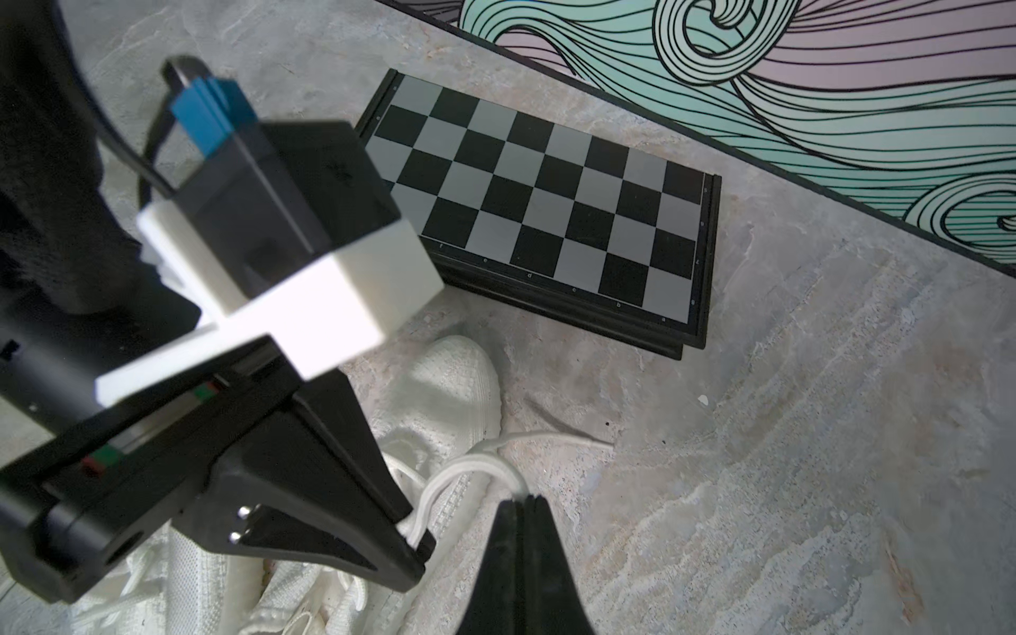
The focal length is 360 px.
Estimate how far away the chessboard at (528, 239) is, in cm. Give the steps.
Real size ≈ 16.1 cm
Edge pixels: (508, 302), (566, 127)
Size in the image = √((566 − 508)² + (302 − 127)²) = 184 px
Depth = focal length × real size / size in the image = 360 × 16.1 / 184 = 31.5 cm
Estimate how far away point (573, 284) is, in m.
0.277
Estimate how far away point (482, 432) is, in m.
0.254
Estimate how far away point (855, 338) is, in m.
0.323
